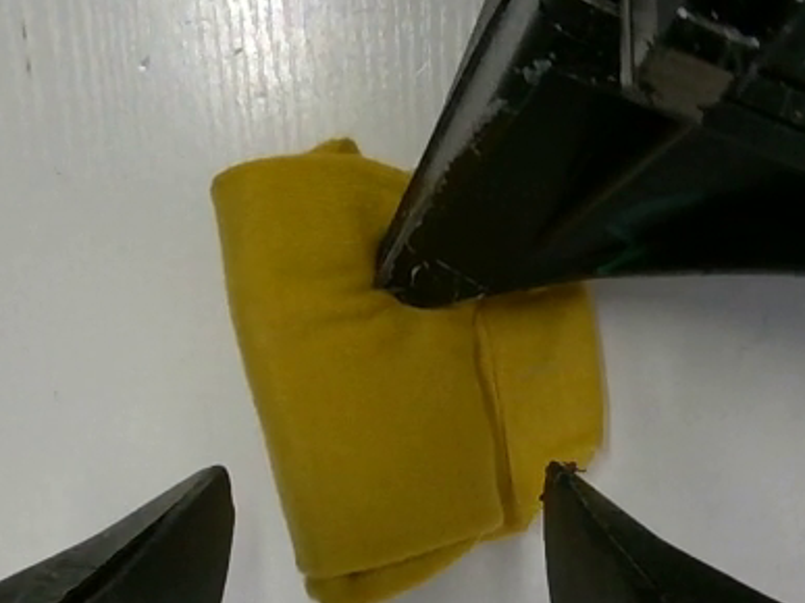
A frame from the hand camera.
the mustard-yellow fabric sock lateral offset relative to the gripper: 0.6 cm right
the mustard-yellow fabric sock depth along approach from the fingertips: 1.9 cm
